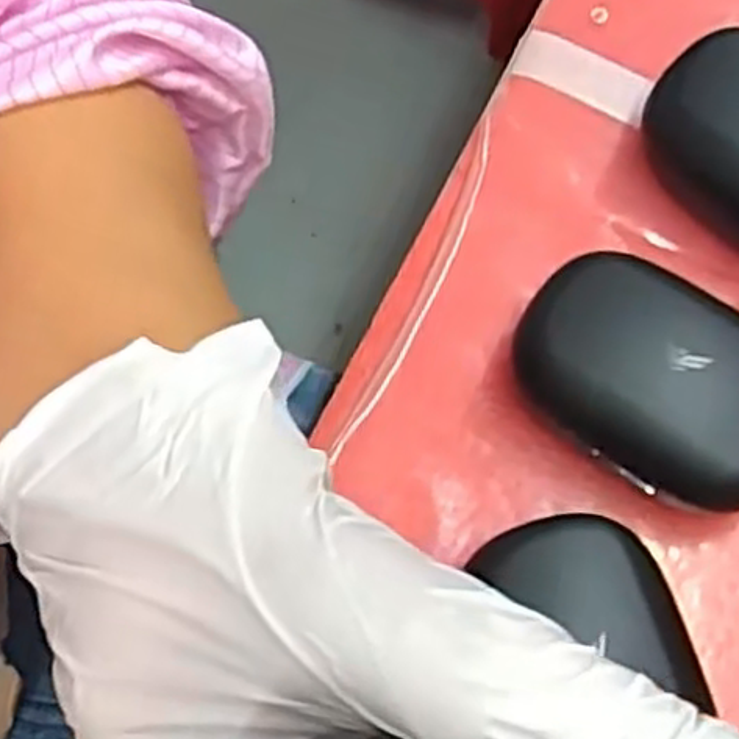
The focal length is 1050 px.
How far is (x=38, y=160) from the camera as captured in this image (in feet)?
0.82

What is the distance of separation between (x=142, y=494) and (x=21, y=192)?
97 mm

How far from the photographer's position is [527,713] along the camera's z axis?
16.4 cm

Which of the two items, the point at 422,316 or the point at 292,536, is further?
the point at 422,316

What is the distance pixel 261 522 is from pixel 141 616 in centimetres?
2.6

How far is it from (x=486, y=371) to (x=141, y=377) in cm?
16.1

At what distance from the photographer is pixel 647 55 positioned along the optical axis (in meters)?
0.37

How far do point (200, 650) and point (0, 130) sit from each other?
0.459ft

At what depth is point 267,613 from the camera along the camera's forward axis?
0.17 metres

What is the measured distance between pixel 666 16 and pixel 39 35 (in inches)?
8.67

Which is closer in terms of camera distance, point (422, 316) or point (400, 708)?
point (400, 708)

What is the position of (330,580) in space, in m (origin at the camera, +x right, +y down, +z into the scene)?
(-0.006, 0.034, 0.166)

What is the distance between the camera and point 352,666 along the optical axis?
16.2 centimetres

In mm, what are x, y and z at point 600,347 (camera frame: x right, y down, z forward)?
(65, -5, 295)

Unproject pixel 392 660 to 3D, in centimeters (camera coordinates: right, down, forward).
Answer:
(0.4, 4.6, 16.2)

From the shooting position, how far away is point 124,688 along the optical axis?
0.17 meters

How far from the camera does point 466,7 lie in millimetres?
1275

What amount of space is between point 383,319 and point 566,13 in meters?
0.14

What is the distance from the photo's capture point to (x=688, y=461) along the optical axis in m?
0.29

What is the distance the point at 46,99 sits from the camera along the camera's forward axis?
0.829ft
